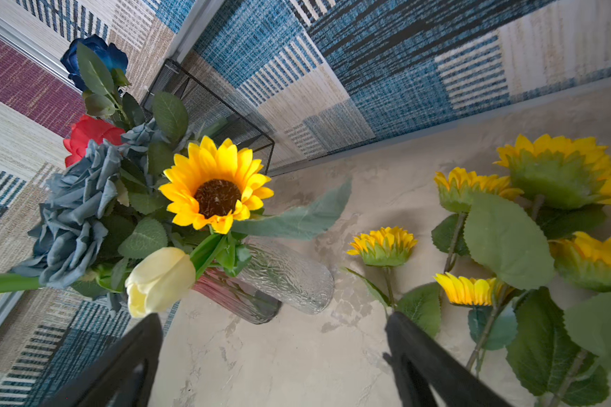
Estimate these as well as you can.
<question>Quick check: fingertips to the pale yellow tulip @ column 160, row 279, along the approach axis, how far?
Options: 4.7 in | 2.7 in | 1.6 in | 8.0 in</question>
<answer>1.6 in</answer>
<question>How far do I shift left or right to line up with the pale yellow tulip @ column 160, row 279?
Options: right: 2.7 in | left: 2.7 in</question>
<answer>left: 2.7 in</answer>
